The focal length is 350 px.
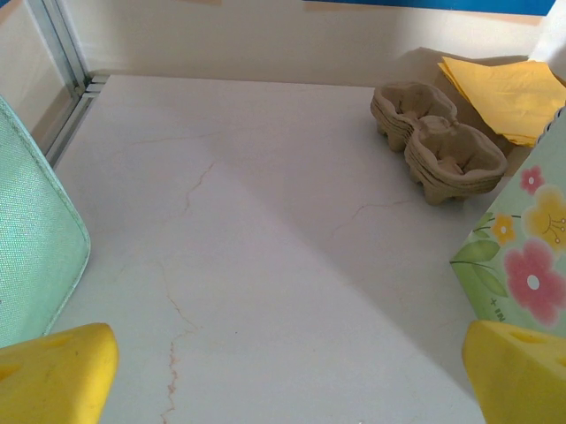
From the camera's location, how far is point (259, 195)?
1.469ft

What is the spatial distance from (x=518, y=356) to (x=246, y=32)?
62.2 cm

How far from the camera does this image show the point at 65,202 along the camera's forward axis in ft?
0.999

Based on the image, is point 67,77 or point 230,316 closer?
point 230,316

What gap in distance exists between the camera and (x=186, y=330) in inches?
13.00

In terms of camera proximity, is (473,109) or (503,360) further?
(473,109)

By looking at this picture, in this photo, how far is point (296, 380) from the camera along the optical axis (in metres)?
0.308

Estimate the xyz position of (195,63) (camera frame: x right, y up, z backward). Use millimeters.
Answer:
(-157, 266, -620)

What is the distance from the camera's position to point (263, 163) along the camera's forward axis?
0.487 meters

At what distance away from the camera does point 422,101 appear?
52.2 cm

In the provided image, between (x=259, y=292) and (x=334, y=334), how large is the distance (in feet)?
0.281

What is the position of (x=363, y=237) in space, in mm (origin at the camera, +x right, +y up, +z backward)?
(96, -31, -416)

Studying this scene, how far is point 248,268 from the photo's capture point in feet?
1.242

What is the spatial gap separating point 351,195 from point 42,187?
1.103 ft

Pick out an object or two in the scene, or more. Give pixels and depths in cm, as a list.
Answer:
- worktop (266, 222): 42.1 cm

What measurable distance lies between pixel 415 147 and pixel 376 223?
0.343 feet

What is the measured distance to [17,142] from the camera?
244 mm
